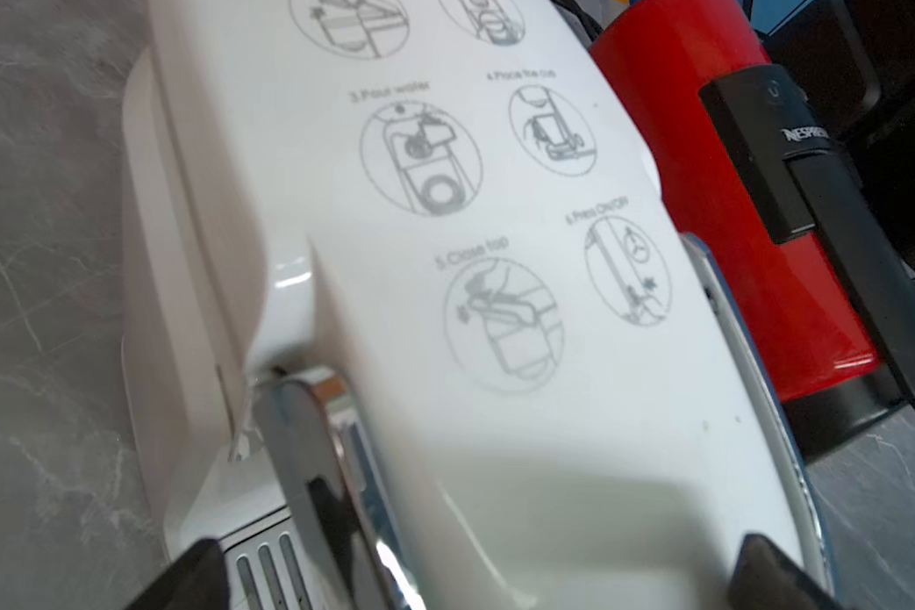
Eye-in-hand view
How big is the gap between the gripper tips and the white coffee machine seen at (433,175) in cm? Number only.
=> 6.4
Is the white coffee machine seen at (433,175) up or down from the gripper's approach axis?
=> up
